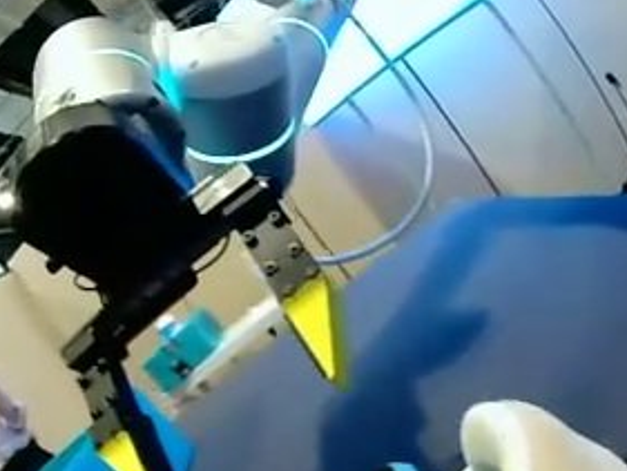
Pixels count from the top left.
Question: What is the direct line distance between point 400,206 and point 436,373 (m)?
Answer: 1.71

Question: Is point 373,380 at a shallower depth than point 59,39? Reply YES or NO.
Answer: NO.

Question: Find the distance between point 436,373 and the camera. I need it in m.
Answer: 0.39

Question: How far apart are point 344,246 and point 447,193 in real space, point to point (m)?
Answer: 0.54

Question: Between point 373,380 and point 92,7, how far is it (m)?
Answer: 5.60

